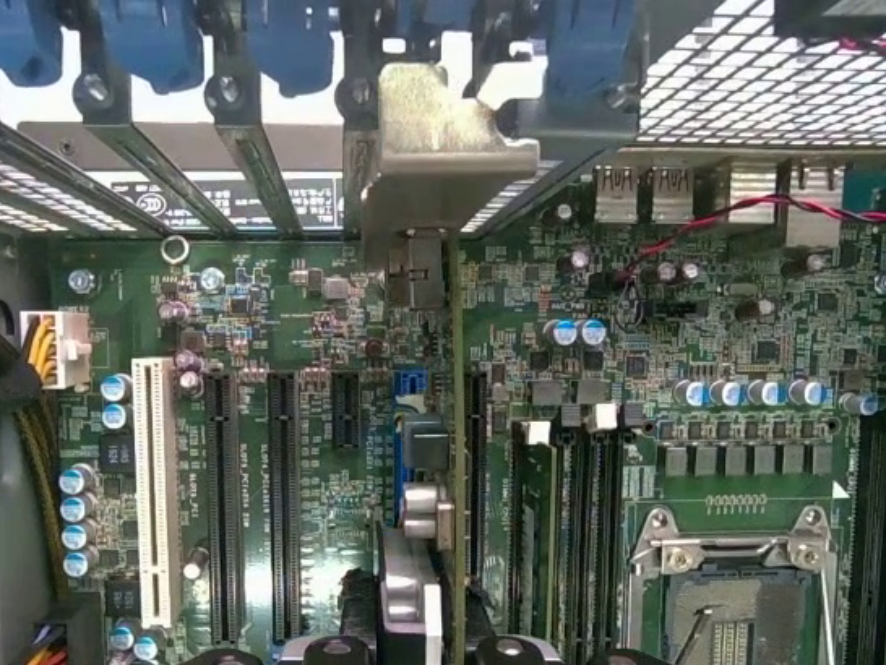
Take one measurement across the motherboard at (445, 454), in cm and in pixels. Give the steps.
True span ≈ 27.3 cm
Edge pixels: (60, 436), (856, 474)
Span in pixels = √((856 - 60)² + (474 - 436)²) = 797 px
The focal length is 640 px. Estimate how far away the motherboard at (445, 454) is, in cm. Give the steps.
Distance from the camera = focal length · true span / span in pixels = 640 · 27.3 / 797 = 21.9 cm
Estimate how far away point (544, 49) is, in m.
0.094
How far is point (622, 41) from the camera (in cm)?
8.8
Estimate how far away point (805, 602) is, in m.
0.224
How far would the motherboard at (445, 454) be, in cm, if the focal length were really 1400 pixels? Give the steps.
Distance from the camera = focal length · true span / span in pixels = 1400 · 27.3 / 797 = 48.0 cm
